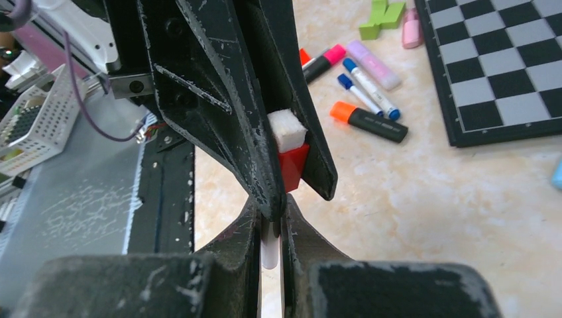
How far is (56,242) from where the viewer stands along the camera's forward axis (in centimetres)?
52.9

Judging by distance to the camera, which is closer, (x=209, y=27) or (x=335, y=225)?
(x=209, y=27)

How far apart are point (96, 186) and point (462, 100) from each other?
0.639 metres

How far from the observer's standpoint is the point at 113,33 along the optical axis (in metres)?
0.119

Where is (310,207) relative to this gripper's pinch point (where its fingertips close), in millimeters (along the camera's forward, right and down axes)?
(204, 40, 36)

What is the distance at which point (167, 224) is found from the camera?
43.8 cm

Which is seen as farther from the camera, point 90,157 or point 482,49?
point 90,157

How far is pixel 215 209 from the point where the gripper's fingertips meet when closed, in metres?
0.287

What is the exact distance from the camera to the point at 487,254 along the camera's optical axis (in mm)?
253

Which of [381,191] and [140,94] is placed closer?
[140,94]

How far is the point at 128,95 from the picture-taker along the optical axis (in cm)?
13.0

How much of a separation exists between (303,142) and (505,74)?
0.337 metres

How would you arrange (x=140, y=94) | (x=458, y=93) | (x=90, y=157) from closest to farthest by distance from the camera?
1. (x=140, y=94)
2. (x=458, y=93)
3. (x=90, y=157)

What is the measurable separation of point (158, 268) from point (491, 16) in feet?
1.562

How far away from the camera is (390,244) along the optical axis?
0.292 metres

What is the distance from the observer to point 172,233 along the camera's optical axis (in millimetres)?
425

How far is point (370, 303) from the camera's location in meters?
0.032

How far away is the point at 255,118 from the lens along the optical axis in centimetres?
8.4

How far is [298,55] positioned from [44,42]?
109.9 centimetres

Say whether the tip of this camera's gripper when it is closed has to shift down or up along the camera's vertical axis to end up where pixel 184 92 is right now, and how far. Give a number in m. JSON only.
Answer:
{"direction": "up", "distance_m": 0.051}

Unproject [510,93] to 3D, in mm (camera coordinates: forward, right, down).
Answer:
(299, 243, -71)

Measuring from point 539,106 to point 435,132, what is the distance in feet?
0.309

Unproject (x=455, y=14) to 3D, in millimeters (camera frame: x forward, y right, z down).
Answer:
(389, 240, -201)

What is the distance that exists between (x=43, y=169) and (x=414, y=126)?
2.799 ft

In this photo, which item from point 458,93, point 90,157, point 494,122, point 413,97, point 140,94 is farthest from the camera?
point 90,157

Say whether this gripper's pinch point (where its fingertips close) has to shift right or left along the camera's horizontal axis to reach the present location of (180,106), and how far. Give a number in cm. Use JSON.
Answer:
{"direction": "left", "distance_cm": 4.1}

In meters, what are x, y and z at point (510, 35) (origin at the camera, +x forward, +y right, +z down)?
(0.336, 0.272, -0.149)
